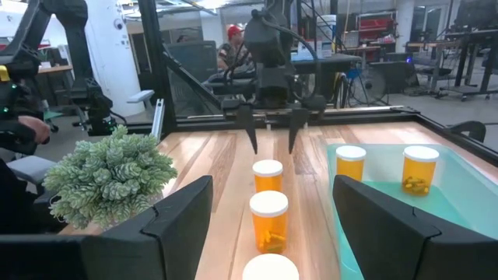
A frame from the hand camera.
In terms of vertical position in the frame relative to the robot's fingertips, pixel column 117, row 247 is further down.
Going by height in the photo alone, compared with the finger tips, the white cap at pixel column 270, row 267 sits lower.
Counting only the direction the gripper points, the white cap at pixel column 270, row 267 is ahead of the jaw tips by 6.6 cm.
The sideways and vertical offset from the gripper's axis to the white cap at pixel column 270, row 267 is 0.7 cm right and 12.0 cm down.
